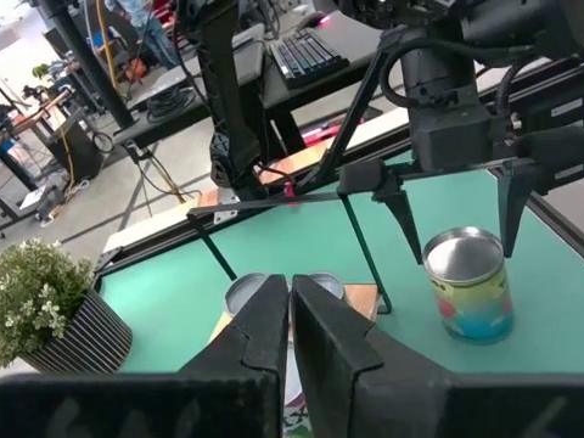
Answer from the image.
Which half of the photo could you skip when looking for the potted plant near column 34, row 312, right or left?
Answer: right
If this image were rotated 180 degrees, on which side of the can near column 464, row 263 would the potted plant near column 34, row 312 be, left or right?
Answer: right
